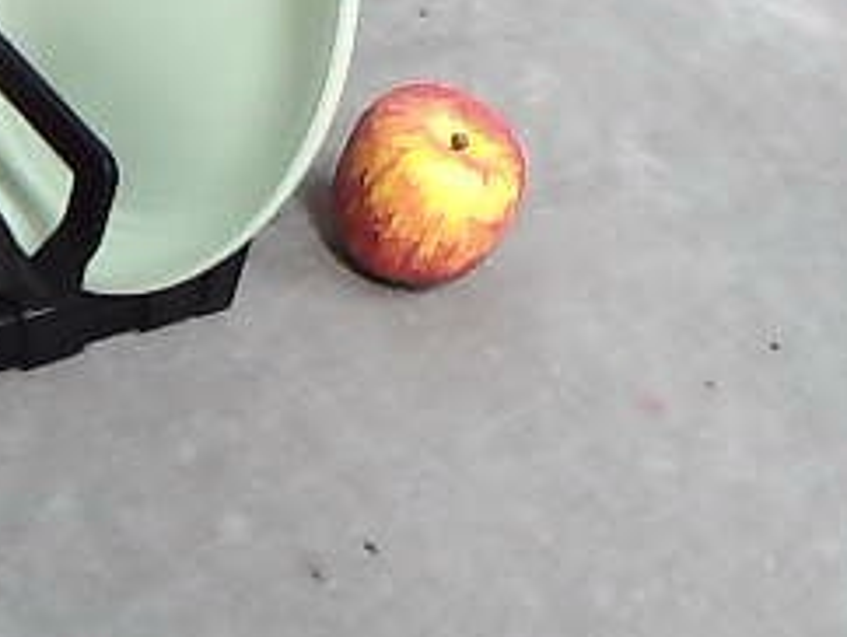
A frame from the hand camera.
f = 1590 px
the apple at <428, 173> broader than 3.5 centimetres
Return a boolean.
True
Camera-to-apple at <428, 173> range (centimetres)? Use a full sentence.
In camera coordinates, the apple at <428, 173> has a depth of 59.4 centimetres.
